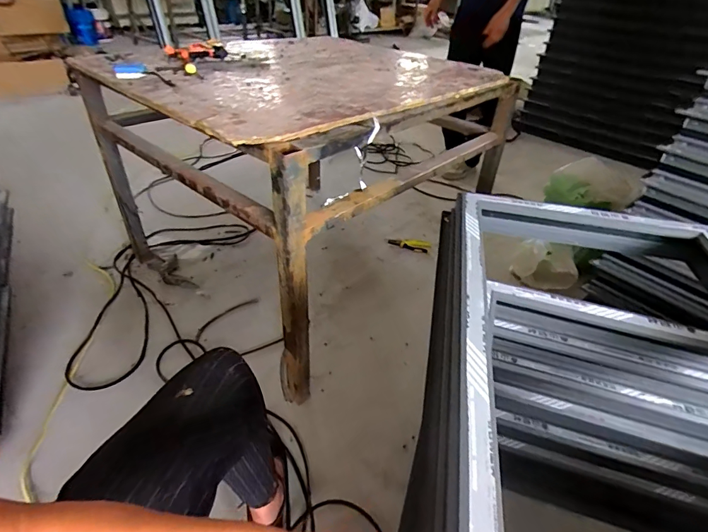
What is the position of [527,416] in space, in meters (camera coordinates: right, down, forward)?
(0.368, 0.317, 0.862)

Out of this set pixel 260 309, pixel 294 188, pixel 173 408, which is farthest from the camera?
pixel 260 309

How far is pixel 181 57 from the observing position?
3.579 feet

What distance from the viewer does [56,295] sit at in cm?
143.6

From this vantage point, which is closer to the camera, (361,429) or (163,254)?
(361,429)

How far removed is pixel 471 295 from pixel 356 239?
1448 mm

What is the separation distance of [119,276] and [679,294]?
5.533 feet

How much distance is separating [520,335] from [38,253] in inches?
64.87

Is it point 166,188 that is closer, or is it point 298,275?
point 298,275

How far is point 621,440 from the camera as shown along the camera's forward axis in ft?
2.679

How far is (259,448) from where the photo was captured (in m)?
0.713

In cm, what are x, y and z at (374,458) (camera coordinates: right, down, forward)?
(5.2, 48.4, 102.5)

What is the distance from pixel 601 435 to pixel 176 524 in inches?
32.23

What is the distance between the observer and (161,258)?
1.570m

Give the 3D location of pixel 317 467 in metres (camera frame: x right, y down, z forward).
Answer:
(-0.093, 0.513, 1.039)

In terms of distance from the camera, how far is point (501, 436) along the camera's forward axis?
91.1 cm

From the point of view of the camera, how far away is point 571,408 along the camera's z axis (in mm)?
817

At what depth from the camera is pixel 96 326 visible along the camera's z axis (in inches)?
51.35

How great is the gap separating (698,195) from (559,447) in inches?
25.27

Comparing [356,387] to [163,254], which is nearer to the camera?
[356,387]

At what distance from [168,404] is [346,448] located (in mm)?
637

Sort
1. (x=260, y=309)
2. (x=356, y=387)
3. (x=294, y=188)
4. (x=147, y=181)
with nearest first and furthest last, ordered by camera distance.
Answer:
(x=294, y=188) < (x=356, y=387) < (x=260, y=309) < (x=147, y=181)

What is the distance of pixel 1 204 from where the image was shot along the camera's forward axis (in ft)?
4.658
